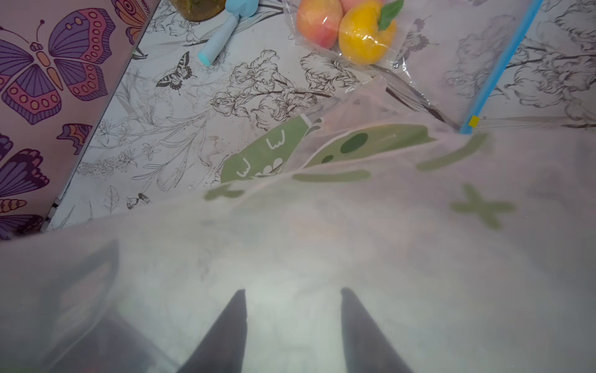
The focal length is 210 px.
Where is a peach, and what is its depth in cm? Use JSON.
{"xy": [319, 13], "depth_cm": 28.6}
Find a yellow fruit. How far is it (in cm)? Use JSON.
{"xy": [365, 43], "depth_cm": 27.4}
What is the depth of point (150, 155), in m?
0.390
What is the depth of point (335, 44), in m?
0.302
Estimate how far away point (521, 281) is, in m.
0.235
